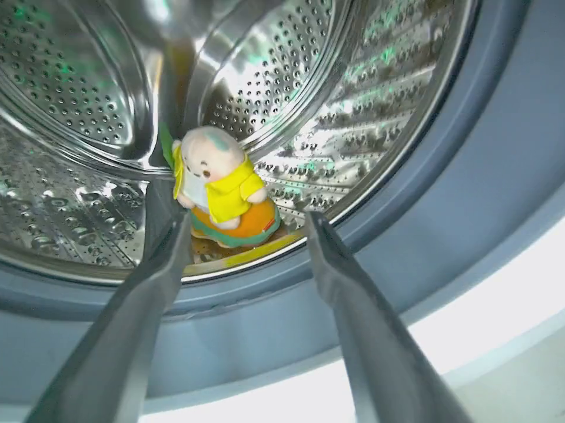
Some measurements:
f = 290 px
| grey gasket in frame | Y. |
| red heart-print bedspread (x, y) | Not found. |
| camera depth of the surface at x=450, y=177 | 17.7cm. |
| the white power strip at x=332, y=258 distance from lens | Not in the image. |
| camera range to the surface at x=59, y=287 | 17.6cm. |
